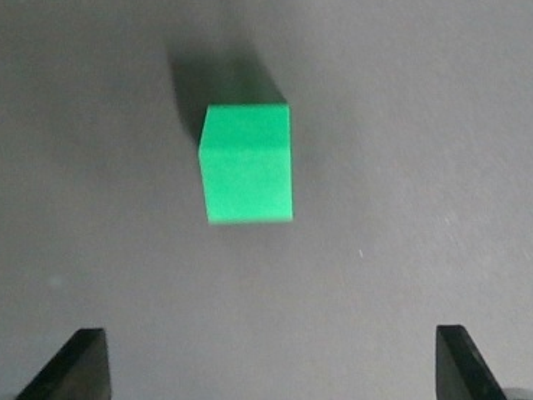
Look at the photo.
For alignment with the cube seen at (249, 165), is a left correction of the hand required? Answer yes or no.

Yes.

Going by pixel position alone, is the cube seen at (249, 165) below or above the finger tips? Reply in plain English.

In the image, the cube seen at (249, 165) is above the finger tips.

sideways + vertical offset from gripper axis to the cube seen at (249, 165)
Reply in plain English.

To line the gripper up with the cube seen at (249, 165) in its own frame, it should move 0.013 m to the left and 0.053 m up.

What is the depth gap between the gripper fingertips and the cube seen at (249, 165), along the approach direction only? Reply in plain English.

Along where the gripper points, the separation between its tips and the cube seen at (249, 165) is 0.053 m.

